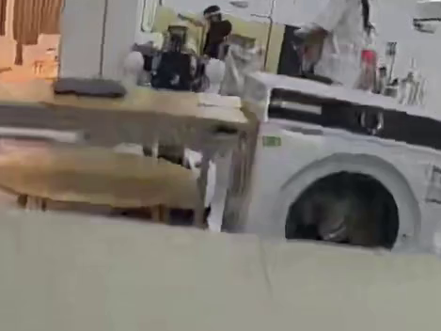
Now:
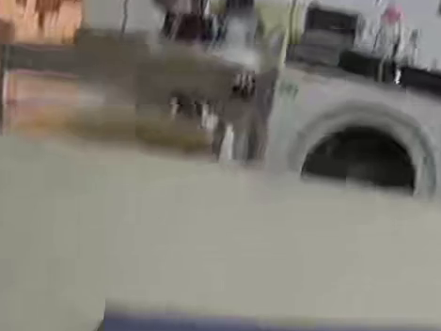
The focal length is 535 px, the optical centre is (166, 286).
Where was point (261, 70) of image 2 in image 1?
[244, 119]
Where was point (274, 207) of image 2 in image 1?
[265, 292]
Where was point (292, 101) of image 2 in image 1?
[276, 152]
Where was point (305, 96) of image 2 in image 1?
[288, 148]
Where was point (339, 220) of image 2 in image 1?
[330, 295]
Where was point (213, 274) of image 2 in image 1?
out of view
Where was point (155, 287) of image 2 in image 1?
out of view
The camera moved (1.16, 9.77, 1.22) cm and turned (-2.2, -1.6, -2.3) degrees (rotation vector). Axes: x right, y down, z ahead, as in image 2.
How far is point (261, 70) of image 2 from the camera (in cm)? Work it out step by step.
Same point in image 1: (244, 119)
Lens distortion: too large to triangulate
Depth by eye ≈ 145.3 cm
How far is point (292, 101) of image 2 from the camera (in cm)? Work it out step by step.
Same point in image 1: (276, 152)
Lens distortion: too large to triangulate
Depth by eye ≈ 136.6 cm
